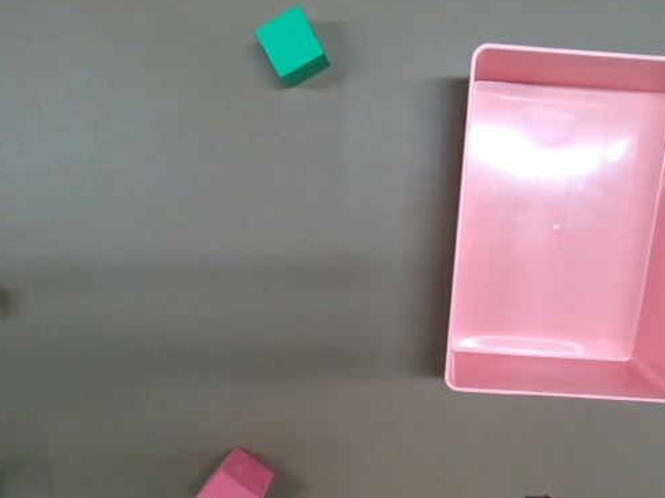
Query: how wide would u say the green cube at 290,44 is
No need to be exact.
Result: 5 centimeters
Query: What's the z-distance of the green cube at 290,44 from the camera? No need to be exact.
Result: 49 centimeters
